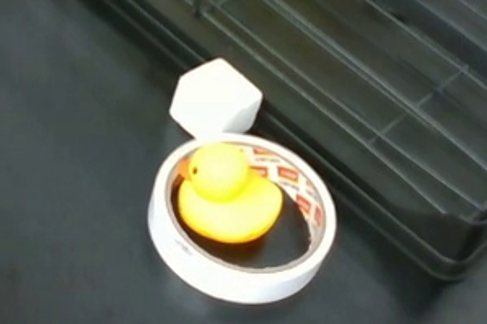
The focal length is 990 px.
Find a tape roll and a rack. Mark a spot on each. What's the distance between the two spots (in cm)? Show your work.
Tape roll: pixel (225, 280), depth ≈ 45.3 cm
Rack: pixel (403, 83), depth ≈ 58.3 cm
Difference across the image ≈ 14.2 cm
Depth difference = 58.3 - 45.3 = 13.0 cm
Distance = sqrt(difference across the image^2 + depth difference^2) = sqrt(14.2^2 + 13.0^2) = 19.3 cm
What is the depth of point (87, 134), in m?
0.51
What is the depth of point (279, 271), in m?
0.46
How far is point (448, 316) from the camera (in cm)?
48.4
